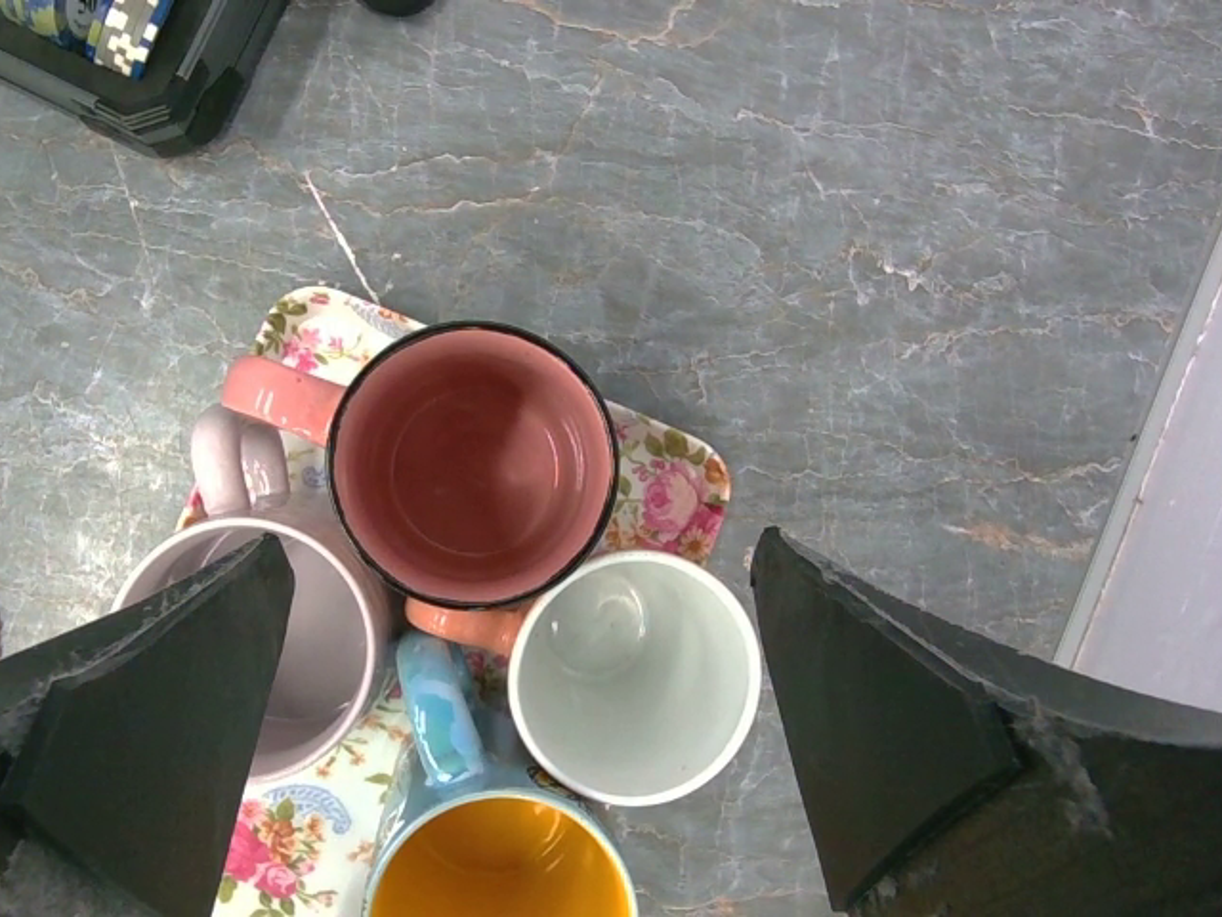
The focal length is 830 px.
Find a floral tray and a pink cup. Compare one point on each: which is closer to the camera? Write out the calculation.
Floral tray: at (684, 480), depth: about 36.9 cm
Pink cup: at (474, 461), depth: about 27.3 cm
Compare the depths: 27.3 < 36.9
Answer: pink cup
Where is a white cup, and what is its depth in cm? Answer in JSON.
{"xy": [638, 673], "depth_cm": 34.6}
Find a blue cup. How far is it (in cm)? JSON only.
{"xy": [497, 870], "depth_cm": 34.6}
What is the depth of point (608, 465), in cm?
24.9
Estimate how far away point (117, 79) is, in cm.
31.3
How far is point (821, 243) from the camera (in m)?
0.378
